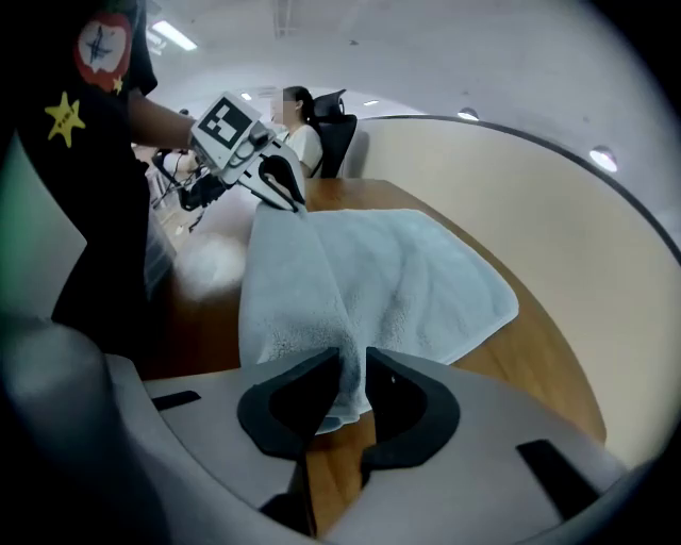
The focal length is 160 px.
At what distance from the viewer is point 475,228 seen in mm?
323

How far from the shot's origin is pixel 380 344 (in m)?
0.13

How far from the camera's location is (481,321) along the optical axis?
0.16m

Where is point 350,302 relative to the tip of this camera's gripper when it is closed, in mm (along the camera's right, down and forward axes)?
(11, -20, 56)

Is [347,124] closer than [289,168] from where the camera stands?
No

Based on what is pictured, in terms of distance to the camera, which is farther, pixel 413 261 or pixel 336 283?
pixel 413 261

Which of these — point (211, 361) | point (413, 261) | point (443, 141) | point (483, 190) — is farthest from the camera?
point (443, 141)

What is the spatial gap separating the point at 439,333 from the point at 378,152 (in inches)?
30.73

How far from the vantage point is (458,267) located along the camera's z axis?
22.2cm

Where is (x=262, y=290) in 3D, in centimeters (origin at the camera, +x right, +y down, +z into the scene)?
(-7.7, 1.8, 13.5)

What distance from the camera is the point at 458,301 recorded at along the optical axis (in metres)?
0.17

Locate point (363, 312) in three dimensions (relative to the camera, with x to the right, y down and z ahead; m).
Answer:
(0.016, 0.042, 0.155)

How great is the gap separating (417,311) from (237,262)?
0.23m

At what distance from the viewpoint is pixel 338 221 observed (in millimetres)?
286

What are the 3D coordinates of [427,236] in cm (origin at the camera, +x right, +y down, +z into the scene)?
(15.1, -6.3, 28.0)

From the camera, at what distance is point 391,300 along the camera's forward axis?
0.17 meters

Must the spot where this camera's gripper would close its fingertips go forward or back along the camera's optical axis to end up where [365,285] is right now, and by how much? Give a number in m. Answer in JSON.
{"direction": "forward", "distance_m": 0.074}

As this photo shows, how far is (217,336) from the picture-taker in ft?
0.40

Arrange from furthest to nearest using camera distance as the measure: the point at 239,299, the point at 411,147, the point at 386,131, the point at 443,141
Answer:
the point at 386,131, the point at 411,147, the point at 443,141, the point at 239,299

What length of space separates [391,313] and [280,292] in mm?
108

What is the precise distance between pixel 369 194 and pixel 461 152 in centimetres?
27.7

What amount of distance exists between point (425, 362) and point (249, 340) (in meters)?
0.13

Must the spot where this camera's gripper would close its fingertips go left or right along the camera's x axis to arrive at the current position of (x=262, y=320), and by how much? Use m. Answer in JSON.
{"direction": "left", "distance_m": 0.062}

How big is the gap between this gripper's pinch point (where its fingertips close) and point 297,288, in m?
0.06

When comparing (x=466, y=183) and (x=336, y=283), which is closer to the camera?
(x=336, y=283)

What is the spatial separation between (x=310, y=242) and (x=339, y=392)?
0.15 metres

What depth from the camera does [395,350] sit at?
12.8 centimetres
